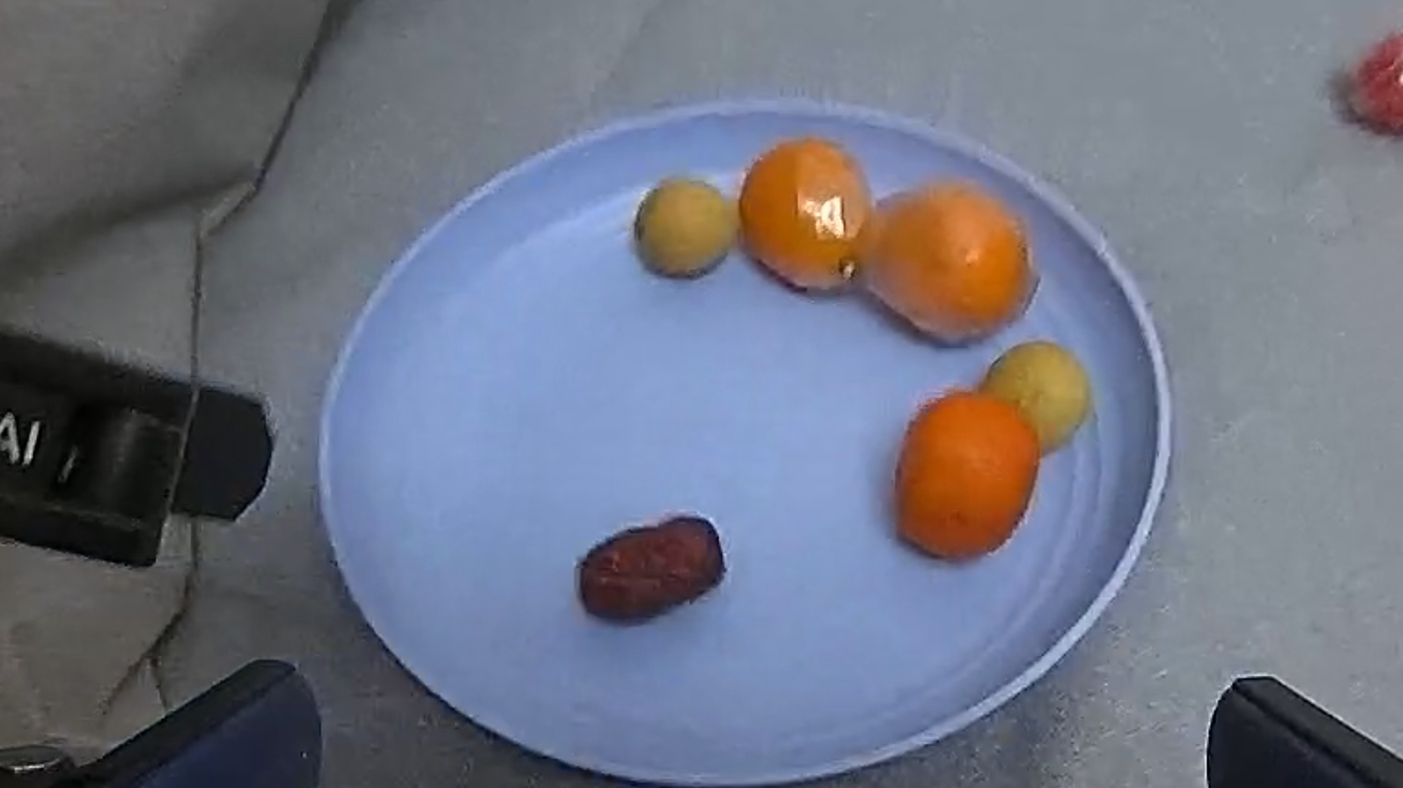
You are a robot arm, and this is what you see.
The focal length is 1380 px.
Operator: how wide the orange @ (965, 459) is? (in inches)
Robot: around 1.2in
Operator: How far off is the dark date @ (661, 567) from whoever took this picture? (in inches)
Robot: around 11.5in
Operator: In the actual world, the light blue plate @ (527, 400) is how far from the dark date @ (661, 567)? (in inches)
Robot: around 3.0in
